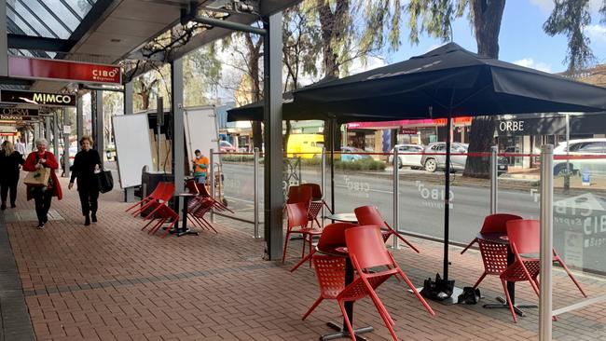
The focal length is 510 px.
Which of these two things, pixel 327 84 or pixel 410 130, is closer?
pixel 327 84

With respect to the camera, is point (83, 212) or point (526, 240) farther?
point (83, 212)

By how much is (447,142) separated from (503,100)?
1.20 m

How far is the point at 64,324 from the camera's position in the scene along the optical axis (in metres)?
4.65

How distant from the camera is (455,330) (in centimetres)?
455

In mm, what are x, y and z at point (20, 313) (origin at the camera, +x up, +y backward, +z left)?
(-1388, -4938, 2744)

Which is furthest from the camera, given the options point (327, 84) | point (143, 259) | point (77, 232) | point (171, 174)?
point (171, 174)

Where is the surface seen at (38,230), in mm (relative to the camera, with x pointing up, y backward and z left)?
(-1144, -9688, 5029)

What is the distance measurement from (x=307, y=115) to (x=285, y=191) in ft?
8.42

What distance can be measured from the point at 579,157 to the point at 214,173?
844 cm

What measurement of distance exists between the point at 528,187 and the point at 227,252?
4.44m

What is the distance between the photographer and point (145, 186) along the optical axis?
1232cm

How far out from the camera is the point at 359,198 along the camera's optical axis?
905 cm

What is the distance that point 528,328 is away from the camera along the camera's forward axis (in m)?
4.59

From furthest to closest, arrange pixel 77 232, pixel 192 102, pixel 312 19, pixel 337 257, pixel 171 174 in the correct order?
pixel 192 102
pixel 312 19
pixel 171 174
pixel 77 232
pixel 337 257

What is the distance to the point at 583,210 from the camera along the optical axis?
205 inches

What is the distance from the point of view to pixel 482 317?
4.90 metres

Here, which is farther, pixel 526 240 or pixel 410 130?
pixel 410 130

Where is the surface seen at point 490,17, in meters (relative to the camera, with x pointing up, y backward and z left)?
(6.17, -20.48, -7.56)

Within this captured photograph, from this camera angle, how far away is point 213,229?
9.90 meters

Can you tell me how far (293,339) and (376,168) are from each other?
501 cm

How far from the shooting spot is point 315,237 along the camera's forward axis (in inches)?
358

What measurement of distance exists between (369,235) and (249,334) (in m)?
1.36
